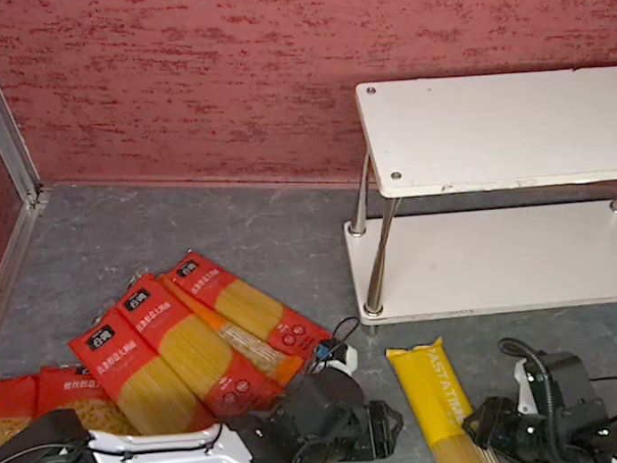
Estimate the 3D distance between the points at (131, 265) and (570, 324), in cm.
74.2
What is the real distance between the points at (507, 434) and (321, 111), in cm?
61.2
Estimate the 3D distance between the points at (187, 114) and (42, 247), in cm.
34.9
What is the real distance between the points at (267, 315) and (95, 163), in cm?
47.5
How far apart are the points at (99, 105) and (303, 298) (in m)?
0.486
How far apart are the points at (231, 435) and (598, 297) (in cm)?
65.9
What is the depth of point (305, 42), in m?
1.014
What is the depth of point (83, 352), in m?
0.935
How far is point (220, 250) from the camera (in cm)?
113.6
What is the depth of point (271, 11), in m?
0.974
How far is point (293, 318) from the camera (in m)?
1.038
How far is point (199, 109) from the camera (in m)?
1.130
